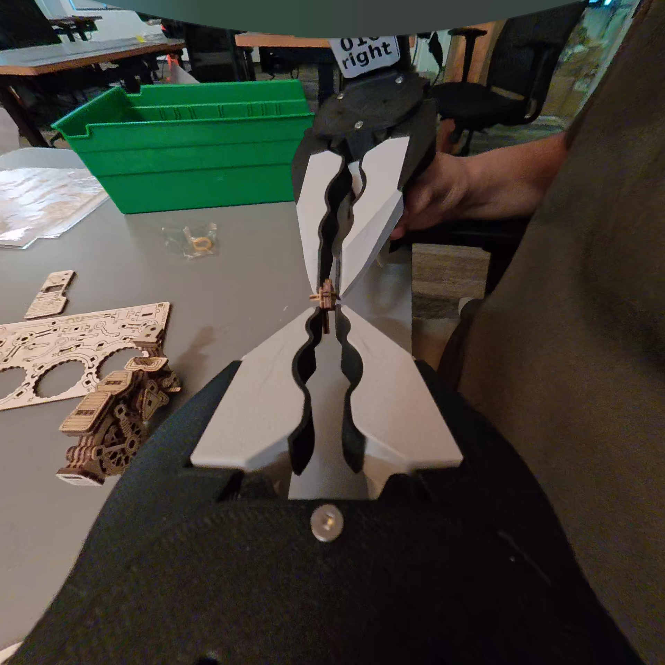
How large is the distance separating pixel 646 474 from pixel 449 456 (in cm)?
13.7

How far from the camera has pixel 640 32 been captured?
16.9 centimetres

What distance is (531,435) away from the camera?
0.175 meters

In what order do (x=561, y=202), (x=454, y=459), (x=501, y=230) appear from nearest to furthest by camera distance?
(x=454, y=459)
(x=561, y=202)
(x=501, y=230)

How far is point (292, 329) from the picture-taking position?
0.110 metres

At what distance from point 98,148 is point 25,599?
1.292 ft

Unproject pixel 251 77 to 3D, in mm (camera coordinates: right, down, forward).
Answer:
(-565, -1791, 1956)

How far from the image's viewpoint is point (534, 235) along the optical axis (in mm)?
226

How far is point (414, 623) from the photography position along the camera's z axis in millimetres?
40

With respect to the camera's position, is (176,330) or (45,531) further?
(176,330)

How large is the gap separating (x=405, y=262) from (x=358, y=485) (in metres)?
0.231

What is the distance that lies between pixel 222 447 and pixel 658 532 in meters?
0.185

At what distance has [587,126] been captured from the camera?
0.648 ft

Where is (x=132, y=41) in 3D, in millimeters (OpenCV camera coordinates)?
(-1529, -2218, 2128)

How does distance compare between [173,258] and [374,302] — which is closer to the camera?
[374,302]

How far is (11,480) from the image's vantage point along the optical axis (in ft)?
0.553

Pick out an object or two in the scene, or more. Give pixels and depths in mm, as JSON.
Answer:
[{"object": "cut-out sheet", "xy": [72, 345], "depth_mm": 232}, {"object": "half-built wooden model", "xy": [115, 417], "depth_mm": 157}, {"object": "green bin", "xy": [194, 144], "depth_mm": 322}]

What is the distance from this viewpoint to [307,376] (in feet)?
0.344
